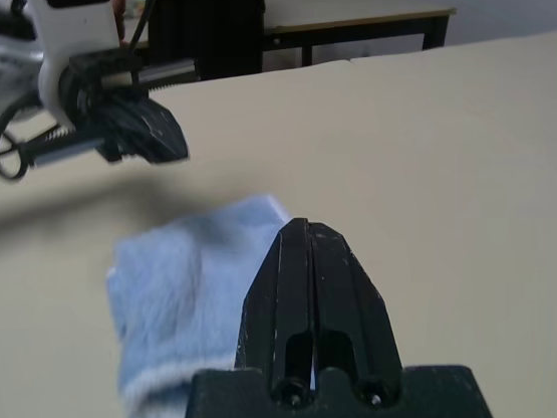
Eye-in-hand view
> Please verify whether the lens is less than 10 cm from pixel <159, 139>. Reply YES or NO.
NO
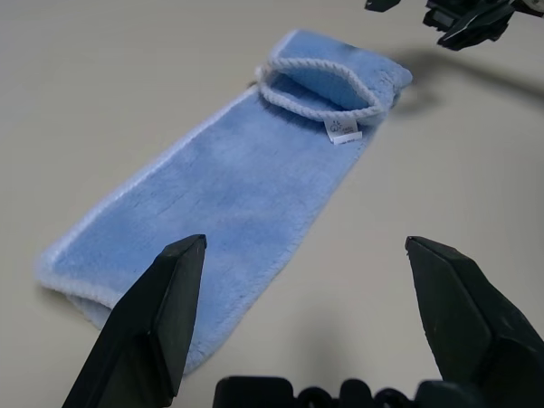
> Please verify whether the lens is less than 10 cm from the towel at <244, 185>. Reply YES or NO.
NO
